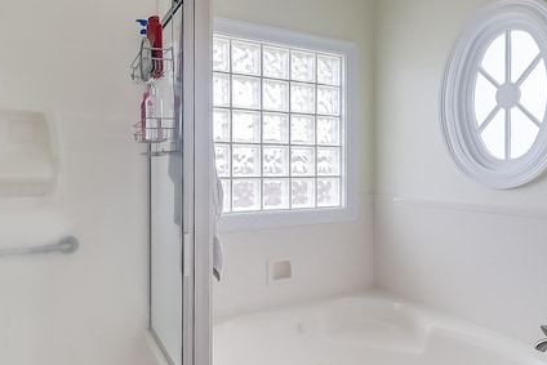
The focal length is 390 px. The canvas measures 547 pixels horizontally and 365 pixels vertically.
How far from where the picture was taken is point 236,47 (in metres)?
2.06

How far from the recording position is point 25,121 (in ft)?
5.10

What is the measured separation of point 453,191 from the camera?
207 cm

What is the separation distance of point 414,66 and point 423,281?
1.19 metres

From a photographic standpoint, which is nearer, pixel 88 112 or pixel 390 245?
pixel 88 112

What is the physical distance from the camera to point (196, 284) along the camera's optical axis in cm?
121

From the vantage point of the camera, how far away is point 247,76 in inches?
82.2

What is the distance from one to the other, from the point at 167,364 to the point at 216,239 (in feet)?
1.77

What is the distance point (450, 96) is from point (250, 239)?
1.26 metres

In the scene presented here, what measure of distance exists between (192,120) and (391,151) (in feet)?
5.01

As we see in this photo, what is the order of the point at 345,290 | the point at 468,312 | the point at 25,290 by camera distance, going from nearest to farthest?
the point at 25,290 → the point at 468,312 → the point at 345,290

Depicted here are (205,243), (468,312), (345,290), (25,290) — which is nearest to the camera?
(205,243)

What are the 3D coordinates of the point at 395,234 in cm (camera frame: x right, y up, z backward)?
(71, -31, -237)

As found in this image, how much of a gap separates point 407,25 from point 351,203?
1.06 meters

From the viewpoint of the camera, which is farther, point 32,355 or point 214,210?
point 32,355

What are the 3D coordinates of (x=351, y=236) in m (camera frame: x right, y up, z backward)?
(0.47, -0.33, -2.42)

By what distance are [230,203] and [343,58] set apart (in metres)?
1.11

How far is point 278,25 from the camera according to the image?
6.94ft

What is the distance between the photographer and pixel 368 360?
6.70 feet

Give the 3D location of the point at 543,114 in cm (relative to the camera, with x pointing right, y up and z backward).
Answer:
(116, 29, -178)

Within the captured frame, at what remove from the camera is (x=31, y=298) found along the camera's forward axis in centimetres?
153

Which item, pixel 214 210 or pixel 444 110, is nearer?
pixel 214 210

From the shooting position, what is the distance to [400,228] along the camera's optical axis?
233cm
